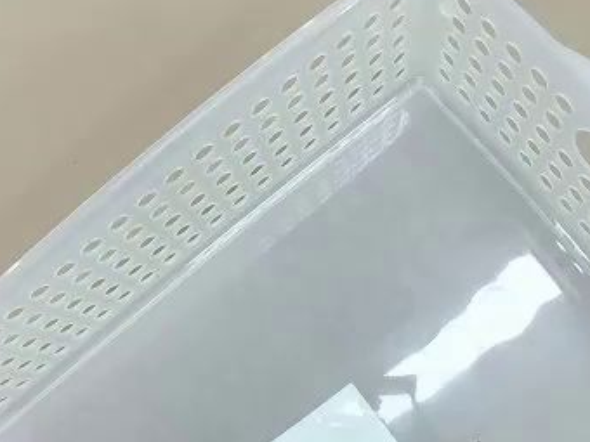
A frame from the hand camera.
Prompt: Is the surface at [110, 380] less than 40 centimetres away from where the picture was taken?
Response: Yes

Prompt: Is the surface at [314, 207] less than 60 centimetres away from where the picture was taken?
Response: Yes

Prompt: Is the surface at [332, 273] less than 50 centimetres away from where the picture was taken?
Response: Yes

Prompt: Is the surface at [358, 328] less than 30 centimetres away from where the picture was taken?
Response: Yes

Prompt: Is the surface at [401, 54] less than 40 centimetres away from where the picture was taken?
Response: Yes

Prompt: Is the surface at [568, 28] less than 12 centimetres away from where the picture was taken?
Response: No

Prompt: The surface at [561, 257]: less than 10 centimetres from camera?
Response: No

